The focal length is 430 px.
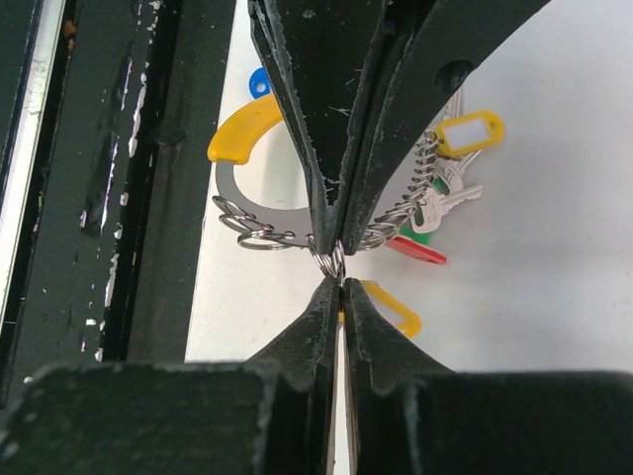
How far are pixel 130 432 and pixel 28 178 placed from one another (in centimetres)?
24.4

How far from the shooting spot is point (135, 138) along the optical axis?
23.7cm

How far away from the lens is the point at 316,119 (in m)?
0.094

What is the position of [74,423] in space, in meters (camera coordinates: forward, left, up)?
(0.032, 0.018, -0.014)

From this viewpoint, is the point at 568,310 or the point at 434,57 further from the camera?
the point at 568,310

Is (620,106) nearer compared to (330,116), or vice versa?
(330,116)

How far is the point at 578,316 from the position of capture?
246mm

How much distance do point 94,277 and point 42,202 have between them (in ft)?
0.167

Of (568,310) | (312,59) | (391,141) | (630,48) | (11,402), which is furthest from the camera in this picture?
(630,48)

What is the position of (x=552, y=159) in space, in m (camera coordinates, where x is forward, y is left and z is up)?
(0.256, -0.148, 0.049)

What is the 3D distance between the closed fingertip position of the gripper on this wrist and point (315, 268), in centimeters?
8.9

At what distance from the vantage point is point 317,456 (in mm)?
61

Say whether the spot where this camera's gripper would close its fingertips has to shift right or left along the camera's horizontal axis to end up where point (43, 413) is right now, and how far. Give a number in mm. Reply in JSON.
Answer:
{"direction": "left", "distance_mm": 29}

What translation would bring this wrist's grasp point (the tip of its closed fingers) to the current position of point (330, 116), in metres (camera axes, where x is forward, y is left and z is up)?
(-0.056, 0.005, 0.044)

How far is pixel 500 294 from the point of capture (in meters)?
0.244

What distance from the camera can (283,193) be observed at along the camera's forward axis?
0.788 ft

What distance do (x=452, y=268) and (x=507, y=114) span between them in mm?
104

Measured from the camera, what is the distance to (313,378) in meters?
0.068

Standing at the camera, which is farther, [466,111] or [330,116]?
[466,111]

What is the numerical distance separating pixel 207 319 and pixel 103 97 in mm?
132

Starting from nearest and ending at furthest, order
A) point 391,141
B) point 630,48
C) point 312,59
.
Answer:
point 312,59, point 391,141, point 630,48

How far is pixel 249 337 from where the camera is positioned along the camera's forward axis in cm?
23.1

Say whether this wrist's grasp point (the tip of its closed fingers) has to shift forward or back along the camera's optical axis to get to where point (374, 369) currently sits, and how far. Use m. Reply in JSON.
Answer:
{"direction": "back", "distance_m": 0.076}

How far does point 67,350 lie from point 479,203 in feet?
0.779

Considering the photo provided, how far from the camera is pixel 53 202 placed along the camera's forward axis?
0.229m

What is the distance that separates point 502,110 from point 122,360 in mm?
265

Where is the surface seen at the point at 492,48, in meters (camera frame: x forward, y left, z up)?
(0.079, -0.034, 0.036)
